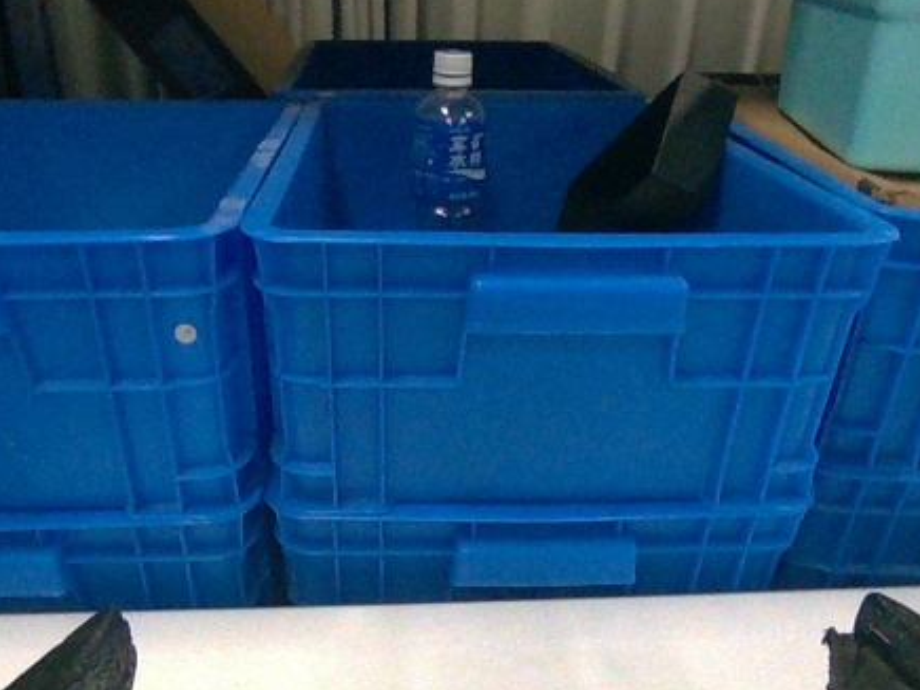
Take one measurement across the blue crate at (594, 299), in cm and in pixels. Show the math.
Physical span ≈ 29.5 cm
Opposite edges: (267, 303), (866, 296)
Span in the image = √((866 - 267)² + (303 - 296)²) = 599 px
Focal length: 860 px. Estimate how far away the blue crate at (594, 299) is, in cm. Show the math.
Distance from the camera = focal length × physical span / span in the image = 860 × 29.5 / 599 = 42.4 cm
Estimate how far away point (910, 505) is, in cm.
52.5
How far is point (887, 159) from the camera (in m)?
0.518
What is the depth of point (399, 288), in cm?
40.6
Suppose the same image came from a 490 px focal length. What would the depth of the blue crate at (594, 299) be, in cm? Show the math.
Distance from the camera = focal length × physical span / span in the image = 490 × 29.5 / 599 = 24.1 cm
